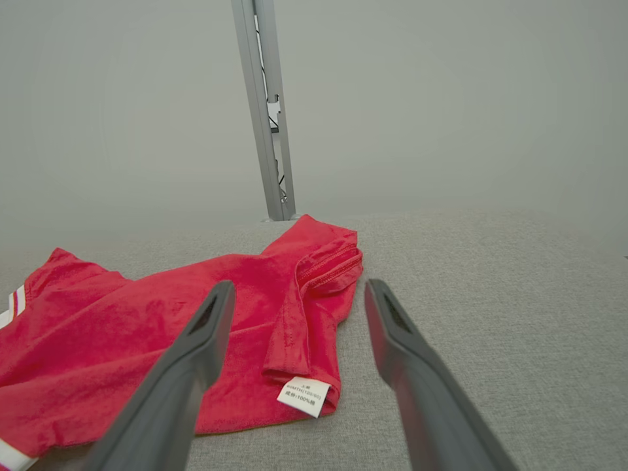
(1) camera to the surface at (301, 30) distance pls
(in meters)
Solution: About 0.615 m.
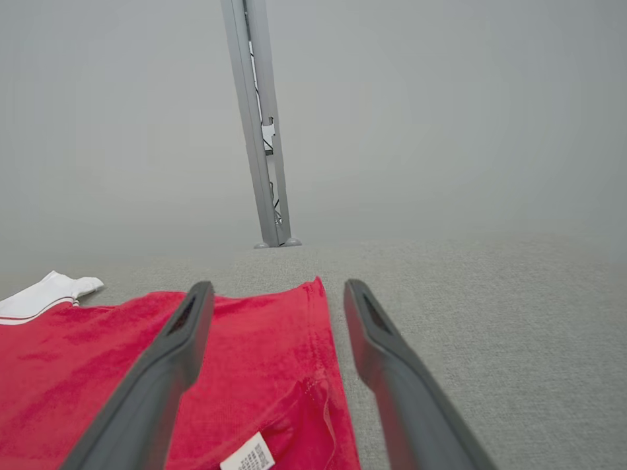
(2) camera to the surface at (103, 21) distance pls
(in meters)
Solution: About 0.559 m.
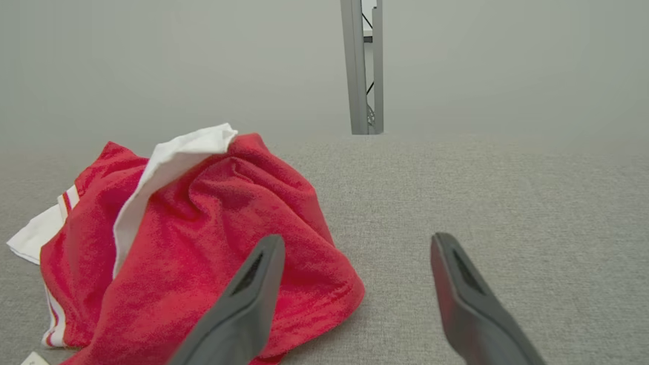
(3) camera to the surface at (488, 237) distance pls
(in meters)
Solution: About 0.250 m.
